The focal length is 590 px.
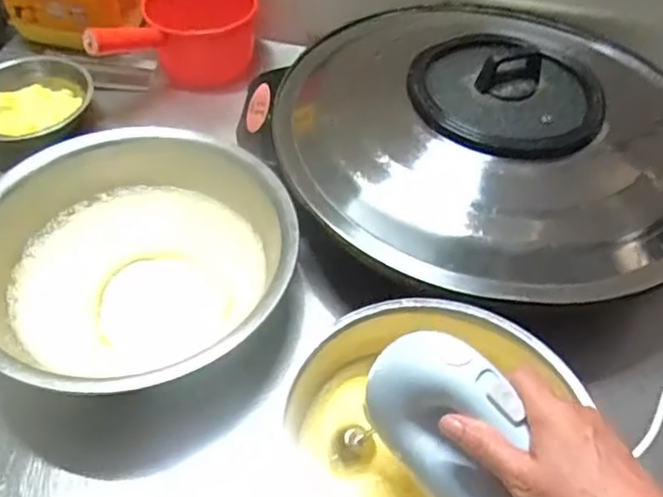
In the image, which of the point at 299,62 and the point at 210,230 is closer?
the point at 210,230

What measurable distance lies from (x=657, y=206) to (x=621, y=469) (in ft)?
1.488

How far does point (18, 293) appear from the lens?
2.116 feet

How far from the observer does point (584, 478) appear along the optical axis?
0.334 meters

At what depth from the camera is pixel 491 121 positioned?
26.16 inches

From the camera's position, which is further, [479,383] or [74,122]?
[74,122]

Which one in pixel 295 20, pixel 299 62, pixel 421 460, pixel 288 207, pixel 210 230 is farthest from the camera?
pixel 295 20

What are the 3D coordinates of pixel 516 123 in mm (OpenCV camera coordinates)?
(204, -138, 662)

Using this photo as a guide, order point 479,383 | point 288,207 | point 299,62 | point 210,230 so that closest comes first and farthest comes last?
point 479,383
point 288,207
point 210,230
point 299,62

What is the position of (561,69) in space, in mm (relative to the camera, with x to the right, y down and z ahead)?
(269, -210, 703)

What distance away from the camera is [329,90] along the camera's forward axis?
747mm

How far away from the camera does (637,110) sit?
28.86 inches

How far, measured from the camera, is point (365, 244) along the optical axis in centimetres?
61.2

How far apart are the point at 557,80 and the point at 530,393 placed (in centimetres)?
44.7

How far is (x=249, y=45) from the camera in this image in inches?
38.37

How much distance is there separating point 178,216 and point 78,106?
0.269m

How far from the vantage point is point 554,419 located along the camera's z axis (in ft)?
1.179

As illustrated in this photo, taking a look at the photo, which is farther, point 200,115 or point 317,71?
point 200,115

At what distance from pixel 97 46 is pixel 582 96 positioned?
62.4 cm

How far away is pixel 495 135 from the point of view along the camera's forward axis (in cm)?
65.5

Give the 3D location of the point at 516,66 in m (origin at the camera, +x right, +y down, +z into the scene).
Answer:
(0.213, -0.210, 0.692)

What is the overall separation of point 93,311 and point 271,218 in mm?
221

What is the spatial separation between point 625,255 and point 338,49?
45.3 centimetres
